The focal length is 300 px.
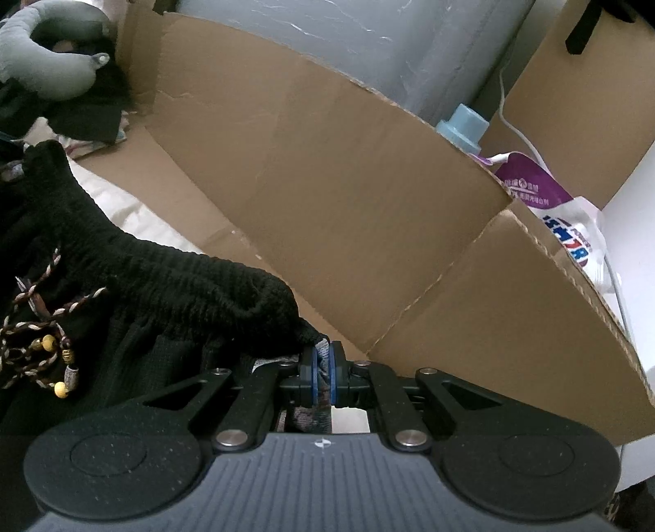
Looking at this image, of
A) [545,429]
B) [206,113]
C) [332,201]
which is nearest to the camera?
[545,429]

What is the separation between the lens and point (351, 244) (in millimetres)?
292

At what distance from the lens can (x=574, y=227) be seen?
216mm

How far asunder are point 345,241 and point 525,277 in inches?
6.62

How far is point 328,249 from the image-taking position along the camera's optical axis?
31.2 centimetres

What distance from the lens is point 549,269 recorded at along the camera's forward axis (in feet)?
0.57

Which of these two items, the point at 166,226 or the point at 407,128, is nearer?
the point at 407,128

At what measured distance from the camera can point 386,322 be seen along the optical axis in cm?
30.0

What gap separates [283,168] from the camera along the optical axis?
0.31 meters

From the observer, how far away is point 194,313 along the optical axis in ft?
0.49

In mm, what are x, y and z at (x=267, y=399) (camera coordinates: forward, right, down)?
(73, -15, 31)

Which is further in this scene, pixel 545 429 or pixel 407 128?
pixel 407 128

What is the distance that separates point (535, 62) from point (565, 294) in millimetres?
425

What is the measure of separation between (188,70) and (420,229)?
0.39 metres

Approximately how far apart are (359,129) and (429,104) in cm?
12.0

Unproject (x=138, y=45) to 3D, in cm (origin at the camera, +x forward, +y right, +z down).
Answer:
(35.4, -34.2, -42.1)

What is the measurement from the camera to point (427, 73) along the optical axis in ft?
0.84

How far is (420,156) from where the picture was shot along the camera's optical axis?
0.22 metres

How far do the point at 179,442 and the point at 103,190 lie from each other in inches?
14.79

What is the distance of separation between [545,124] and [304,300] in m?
0.47

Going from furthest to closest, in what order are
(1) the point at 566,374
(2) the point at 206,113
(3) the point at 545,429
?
(2) the point at 206,113, (1) the point at 566,374, (3) the point at 545,429

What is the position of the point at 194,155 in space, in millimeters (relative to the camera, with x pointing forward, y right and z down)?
(393, -193, -177)

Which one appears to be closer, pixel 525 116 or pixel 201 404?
pixel 201 404
